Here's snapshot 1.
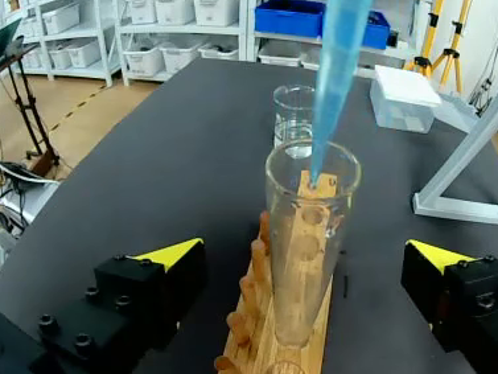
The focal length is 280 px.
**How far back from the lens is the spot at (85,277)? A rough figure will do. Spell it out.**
Twenty-five centimetres

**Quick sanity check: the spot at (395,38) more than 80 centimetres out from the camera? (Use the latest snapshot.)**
Yes

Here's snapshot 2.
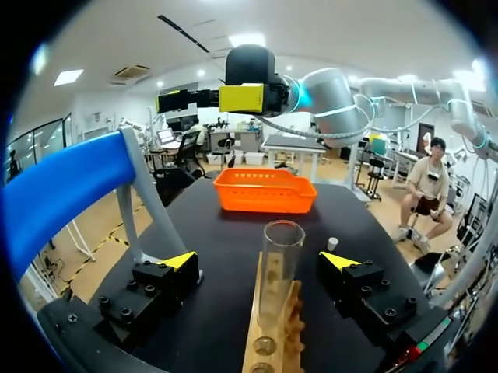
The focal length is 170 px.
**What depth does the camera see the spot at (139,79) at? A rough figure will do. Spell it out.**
Two hundred seventy-one centimetres

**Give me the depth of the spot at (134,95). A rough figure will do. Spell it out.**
Three hundred forty-nine centimetres

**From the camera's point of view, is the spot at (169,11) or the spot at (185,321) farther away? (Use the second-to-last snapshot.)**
The spot at (169,11)

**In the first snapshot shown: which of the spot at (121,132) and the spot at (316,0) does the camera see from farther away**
The spot at (316,0)

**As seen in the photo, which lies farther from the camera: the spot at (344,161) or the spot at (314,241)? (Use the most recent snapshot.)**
The spot at (344,161)

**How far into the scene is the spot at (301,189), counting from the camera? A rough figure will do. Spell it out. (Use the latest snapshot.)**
Fifty-seven centimetres

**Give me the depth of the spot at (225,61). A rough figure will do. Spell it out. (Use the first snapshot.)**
Sixty-three centimetres

